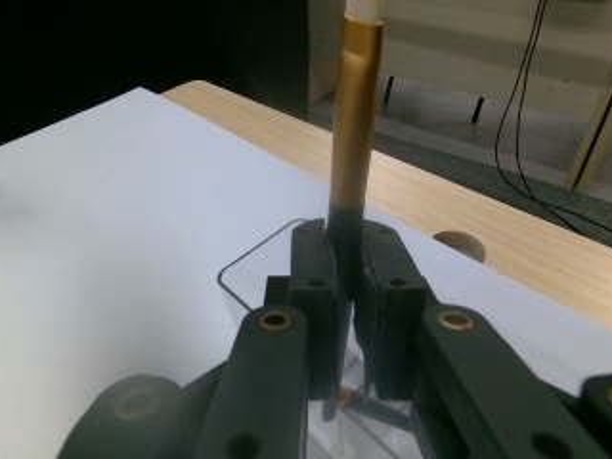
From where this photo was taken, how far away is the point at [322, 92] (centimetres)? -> 196.6 centimetres
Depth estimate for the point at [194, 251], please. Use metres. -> 0.368 metres
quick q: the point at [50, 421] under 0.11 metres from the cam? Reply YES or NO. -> NO
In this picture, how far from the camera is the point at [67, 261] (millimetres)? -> 374 millimetres
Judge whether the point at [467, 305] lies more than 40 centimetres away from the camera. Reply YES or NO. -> NO
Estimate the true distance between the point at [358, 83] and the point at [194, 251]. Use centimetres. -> 31.4 centimetres
